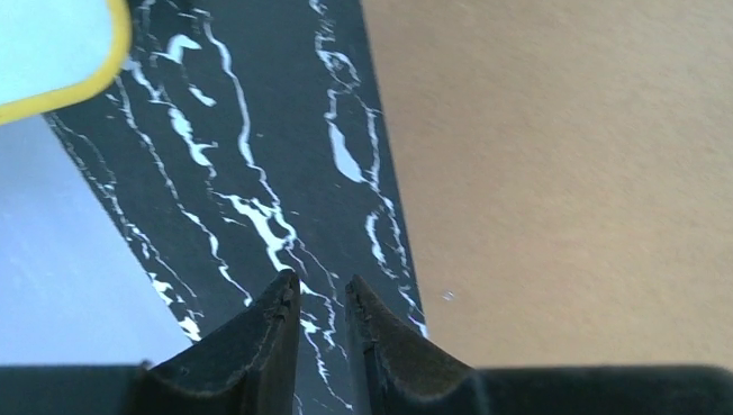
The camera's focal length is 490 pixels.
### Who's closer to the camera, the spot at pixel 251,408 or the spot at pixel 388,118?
The spot at pixel 251,408

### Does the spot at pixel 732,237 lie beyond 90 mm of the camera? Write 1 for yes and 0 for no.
1

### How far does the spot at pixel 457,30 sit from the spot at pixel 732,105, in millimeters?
~81 mm

